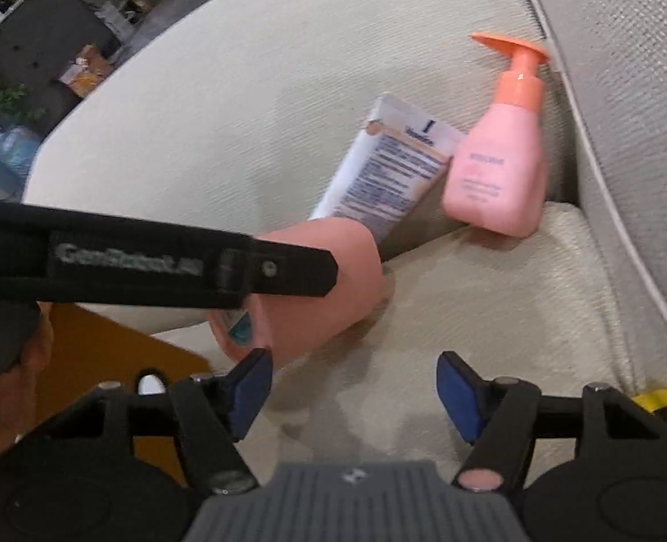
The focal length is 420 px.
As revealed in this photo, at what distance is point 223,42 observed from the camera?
0.787 ft

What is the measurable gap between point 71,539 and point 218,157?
0.722 ft

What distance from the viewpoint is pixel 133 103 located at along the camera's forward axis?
0.938 feet

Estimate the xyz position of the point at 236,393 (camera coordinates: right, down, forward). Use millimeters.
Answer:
(-23, 28, 94)

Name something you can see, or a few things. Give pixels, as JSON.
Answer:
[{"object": "orange dispenser", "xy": [506, 160]}, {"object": "cup", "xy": [340, 287]}]

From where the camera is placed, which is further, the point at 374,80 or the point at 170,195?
the point at 170,195

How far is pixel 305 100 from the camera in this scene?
20.7 centimetres

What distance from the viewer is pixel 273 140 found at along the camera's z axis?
217 mm

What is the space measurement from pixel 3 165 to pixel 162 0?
6.092 feet

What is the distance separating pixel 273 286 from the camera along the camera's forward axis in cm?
14.1

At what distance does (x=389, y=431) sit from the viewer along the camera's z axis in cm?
19.0

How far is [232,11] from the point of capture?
24.2 cm

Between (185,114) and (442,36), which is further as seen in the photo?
(185,114)

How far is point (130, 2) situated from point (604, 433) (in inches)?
164.24

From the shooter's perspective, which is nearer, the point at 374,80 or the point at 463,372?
the point at 463,372

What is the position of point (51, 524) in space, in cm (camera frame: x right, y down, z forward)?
(-4.1, 3.6, 4.2)

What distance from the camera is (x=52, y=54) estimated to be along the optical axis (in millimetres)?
2139

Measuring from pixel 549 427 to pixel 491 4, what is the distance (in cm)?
18.2
